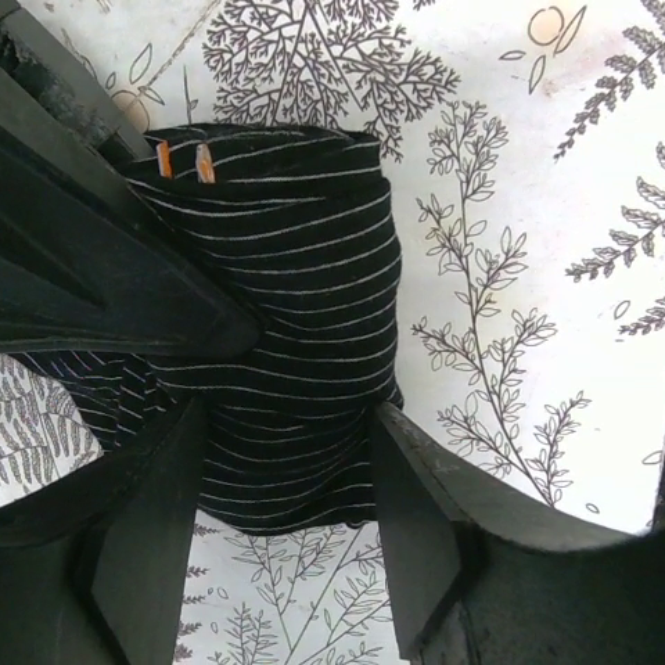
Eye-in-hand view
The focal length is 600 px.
Question: Is the orange-edged tag @ (207,179) within 1 inch of the gripper's line of approach? Answer in JSON.
Answer: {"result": false}

Question: What's the spacing between the jaw tips and the fabric @ (284,227) (inches)? Answer in JSON.
Answer: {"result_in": 2}

